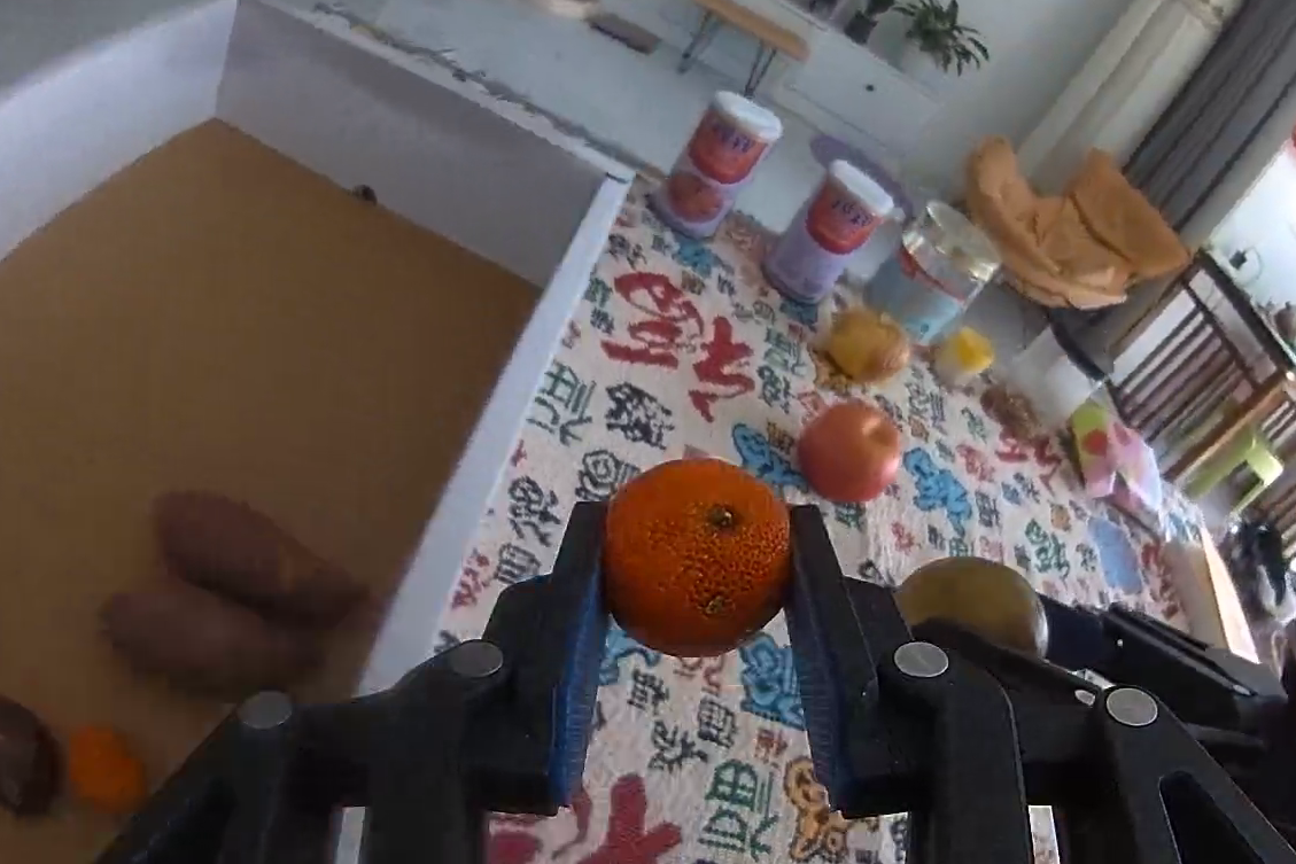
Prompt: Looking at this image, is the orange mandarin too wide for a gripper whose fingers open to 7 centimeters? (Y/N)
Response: N

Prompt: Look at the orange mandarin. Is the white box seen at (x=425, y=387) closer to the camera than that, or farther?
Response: farther

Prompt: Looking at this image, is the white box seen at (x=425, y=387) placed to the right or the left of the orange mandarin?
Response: left

